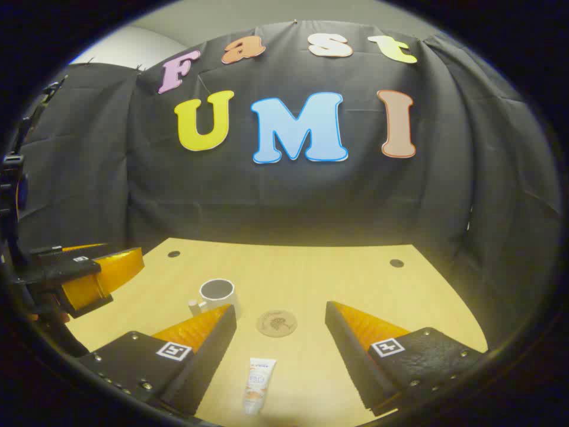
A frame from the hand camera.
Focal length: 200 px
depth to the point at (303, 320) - 33.6 centimeters
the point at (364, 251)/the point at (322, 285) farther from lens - the point at (364, 251)
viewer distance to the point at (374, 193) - 65.5 centimeters
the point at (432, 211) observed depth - 60.2 centimeters
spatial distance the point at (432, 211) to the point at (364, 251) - 34.0 centimeters
